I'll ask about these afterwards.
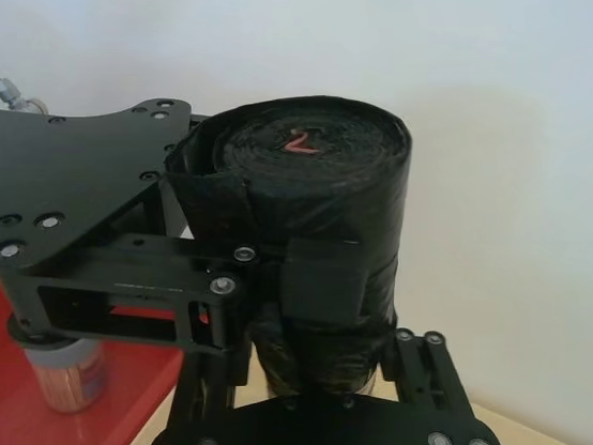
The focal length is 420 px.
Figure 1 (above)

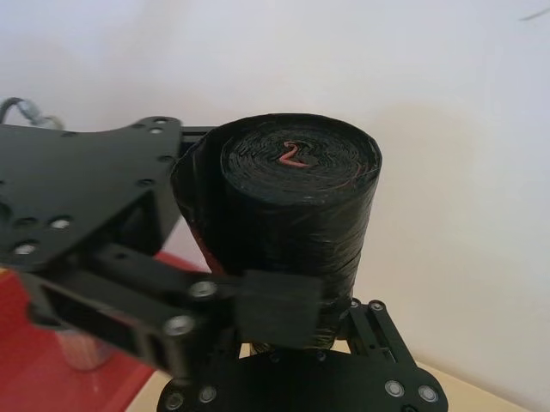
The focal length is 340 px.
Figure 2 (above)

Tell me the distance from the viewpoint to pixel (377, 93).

21.1 centimeters

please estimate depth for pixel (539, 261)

22.0 centimeters

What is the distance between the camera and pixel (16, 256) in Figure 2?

6.7 centimeters

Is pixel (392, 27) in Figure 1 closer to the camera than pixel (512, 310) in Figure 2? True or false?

true

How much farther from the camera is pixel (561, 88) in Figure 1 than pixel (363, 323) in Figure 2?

5.5 centimeters

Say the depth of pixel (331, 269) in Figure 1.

8.8 centimeters

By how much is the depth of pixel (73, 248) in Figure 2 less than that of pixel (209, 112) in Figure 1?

20.1 centimeters

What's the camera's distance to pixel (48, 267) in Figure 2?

6.8 centimeters

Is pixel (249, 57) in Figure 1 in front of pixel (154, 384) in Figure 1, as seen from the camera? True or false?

true

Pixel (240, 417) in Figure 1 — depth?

11.2 centimeters

